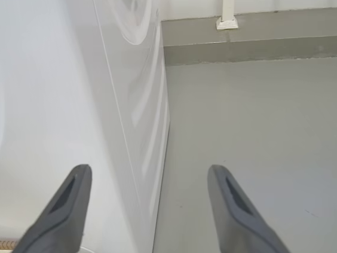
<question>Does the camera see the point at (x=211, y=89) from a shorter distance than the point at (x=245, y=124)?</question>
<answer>No</answer>
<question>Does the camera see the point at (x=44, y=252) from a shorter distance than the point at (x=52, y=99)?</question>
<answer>Yes</answer>
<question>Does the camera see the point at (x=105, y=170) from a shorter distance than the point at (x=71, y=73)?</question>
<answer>No</answer>
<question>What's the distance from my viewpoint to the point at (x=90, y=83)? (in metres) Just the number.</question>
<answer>0.220</answer>
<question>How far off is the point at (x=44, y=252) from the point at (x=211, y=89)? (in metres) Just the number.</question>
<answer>0.811</answer>
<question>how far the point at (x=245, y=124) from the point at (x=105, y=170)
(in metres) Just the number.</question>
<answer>0.525</answer>
